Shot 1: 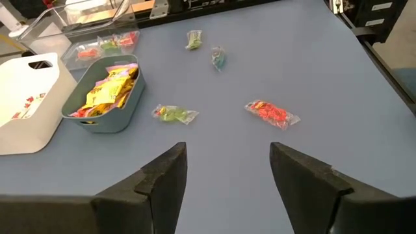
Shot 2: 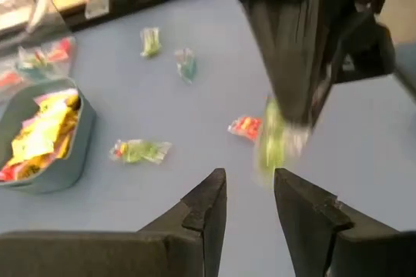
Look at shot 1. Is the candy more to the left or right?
right
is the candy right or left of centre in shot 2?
left
